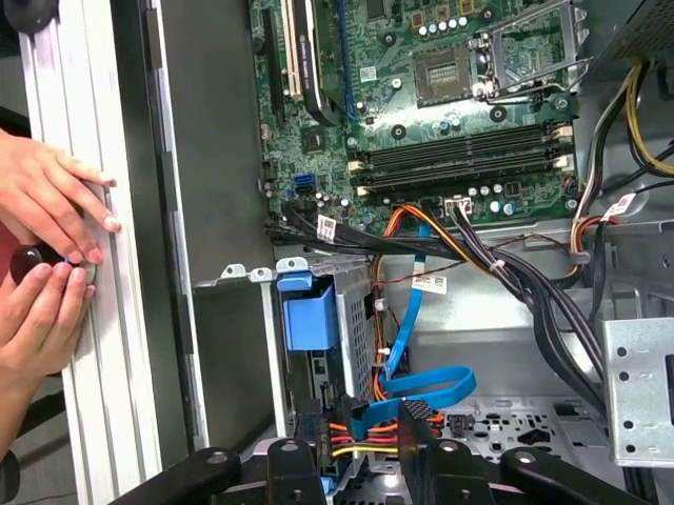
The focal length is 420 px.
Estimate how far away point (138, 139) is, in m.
0.220
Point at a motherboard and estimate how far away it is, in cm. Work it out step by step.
Pixel: (394, 104)
Edges: (260, 118), (573, 109)
Span in the image = sqrt((573 - 260)**2 + (118 - 109)**2) = 313 px
Actual span ~ 25.1 cm
Distance = focal length * actual span / span in the image = 420 * 25.1 / 313 = 33.7 cm
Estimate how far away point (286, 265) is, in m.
0.214
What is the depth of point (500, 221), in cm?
31.5
